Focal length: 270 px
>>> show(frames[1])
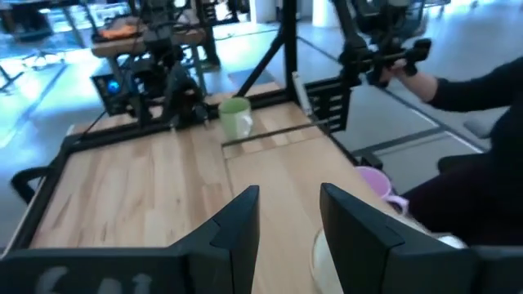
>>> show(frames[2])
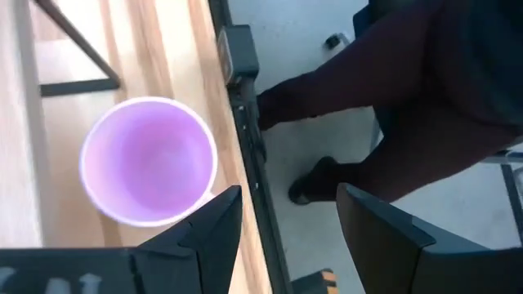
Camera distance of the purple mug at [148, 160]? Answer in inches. Estimated at 9.9 in.
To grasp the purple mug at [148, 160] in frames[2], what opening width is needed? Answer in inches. Approximately 3.4 in.
